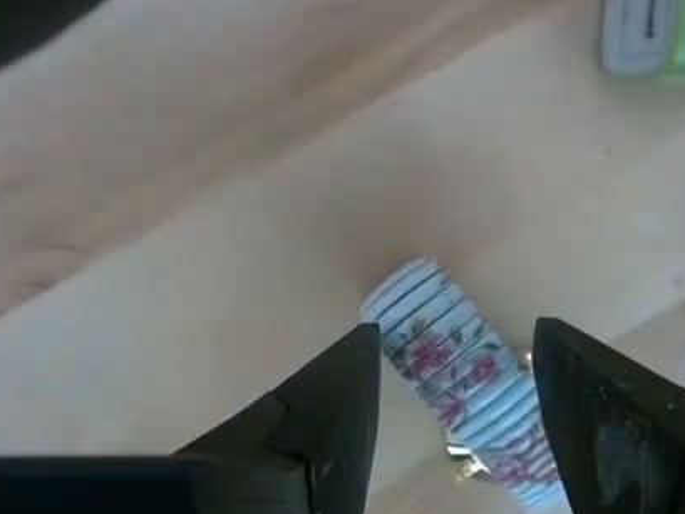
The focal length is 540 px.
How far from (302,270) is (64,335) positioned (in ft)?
0.185

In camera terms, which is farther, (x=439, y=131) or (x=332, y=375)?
(x=439, y=131)

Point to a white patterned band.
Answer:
[459, 384]

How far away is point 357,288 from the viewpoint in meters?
0.136

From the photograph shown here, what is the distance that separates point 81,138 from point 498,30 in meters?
0.094

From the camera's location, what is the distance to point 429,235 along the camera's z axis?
133 mm

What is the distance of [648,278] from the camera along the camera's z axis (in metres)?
0.142

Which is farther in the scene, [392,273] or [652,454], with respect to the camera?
[392,273]

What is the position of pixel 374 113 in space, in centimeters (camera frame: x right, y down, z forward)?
(0.8, -3.3, 12.3)

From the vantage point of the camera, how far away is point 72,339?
0.135 metres

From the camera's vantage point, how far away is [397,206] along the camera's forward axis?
0.131 metres

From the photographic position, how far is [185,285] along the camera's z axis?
0.436 ft

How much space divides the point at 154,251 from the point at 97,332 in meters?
0.024

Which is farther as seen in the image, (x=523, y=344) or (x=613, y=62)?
(x=523, y=344)

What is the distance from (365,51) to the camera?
11.9cm

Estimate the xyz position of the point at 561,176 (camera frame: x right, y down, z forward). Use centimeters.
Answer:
(5.5, -2.0, 13.1)

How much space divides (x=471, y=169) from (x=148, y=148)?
0.073 meters

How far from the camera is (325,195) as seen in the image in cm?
12.8
